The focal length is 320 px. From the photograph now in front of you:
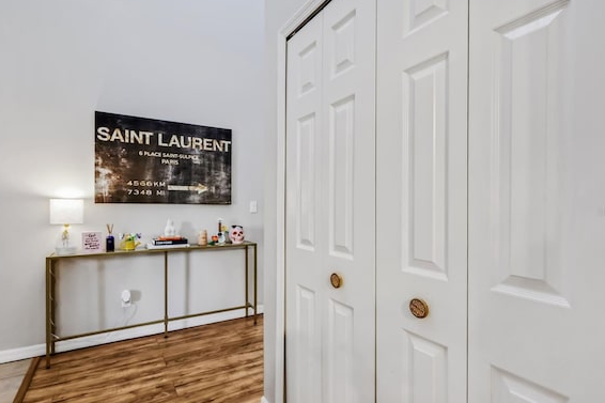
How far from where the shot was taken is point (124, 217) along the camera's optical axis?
107 inches

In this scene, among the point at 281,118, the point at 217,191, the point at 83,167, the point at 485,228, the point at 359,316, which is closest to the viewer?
the point at 485,228

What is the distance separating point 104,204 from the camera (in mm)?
2643

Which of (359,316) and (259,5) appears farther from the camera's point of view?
(259,5)

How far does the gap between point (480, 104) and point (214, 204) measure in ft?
8.86

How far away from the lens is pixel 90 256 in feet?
7.80

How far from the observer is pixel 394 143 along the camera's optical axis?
1.00m

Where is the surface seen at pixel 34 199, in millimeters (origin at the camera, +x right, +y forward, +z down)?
(-2071, 2405, -15)

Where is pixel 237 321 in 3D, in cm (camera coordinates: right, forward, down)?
(-66, 319, 122)

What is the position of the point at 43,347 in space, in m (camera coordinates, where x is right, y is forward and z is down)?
(-2.03, 2.40, 1.15)

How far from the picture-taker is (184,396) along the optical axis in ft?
6.20

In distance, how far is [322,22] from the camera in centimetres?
134

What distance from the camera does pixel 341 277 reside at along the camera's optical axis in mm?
1222

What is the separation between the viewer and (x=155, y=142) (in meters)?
2.85

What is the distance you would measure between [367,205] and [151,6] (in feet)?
9.71

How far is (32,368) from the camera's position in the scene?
219 cm

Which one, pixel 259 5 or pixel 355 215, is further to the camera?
pixel 259 5

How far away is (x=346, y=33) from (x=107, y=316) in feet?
9.28

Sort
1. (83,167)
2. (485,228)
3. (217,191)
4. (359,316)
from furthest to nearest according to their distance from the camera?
(217,191) > (83,167) > (359,316) > (485,228)

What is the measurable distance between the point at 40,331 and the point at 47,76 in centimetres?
200

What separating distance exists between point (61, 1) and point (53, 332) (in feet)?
8.63

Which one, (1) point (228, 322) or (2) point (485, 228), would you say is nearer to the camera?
(2) point (485, 228)

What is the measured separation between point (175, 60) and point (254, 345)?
2687 millimetres
